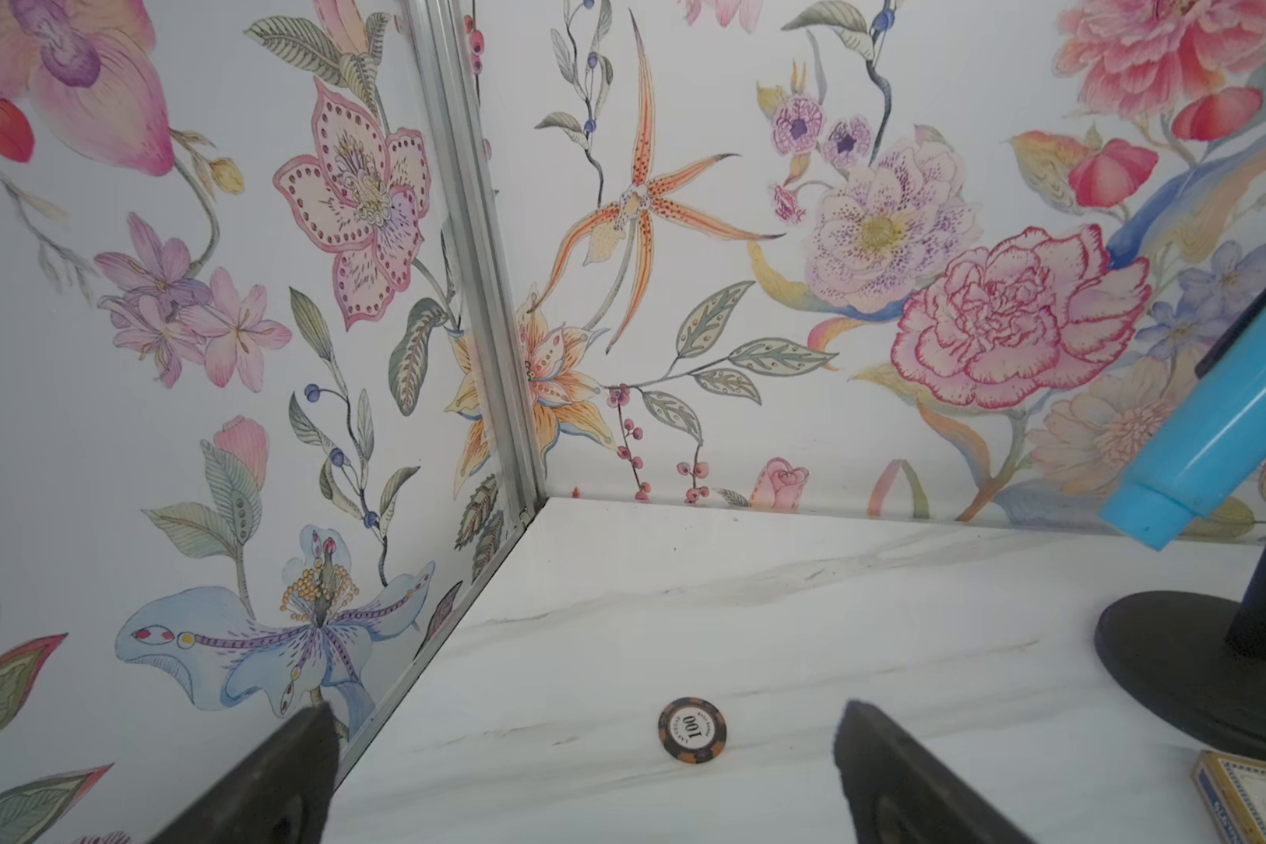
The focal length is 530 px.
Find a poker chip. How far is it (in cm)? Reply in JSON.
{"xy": [691, 722], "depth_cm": 31.9}
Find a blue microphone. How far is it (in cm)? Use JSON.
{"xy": [1205, 469], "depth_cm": 21.9}
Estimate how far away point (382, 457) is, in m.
0.46
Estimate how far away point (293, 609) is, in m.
0.38
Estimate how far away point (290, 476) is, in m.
0.37
